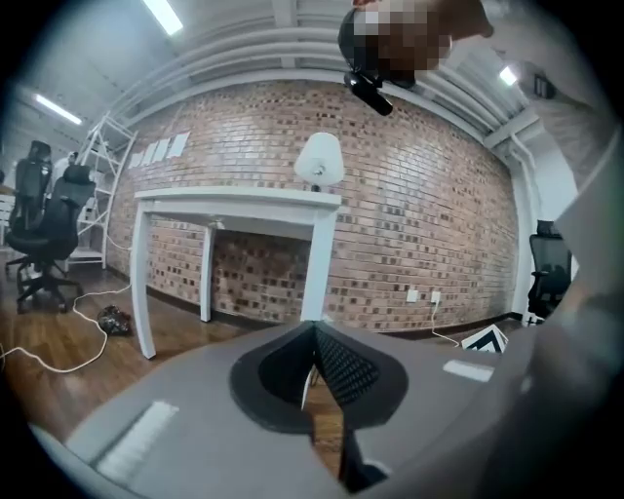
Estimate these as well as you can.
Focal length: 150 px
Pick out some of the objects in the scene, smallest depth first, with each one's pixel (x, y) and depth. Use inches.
- white table lamp: [320, 163], 21.7 in
- white wall outlet: [411, 295], 38.3 in

